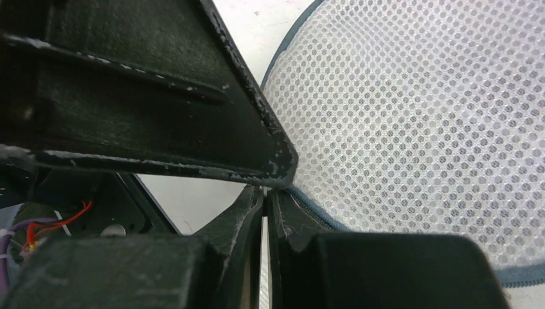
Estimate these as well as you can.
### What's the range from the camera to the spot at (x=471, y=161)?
118 mm

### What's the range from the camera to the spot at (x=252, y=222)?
93 mm

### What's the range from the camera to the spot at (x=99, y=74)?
68 mm

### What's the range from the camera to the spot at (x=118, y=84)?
70 mm

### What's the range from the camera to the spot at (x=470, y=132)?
120 mm

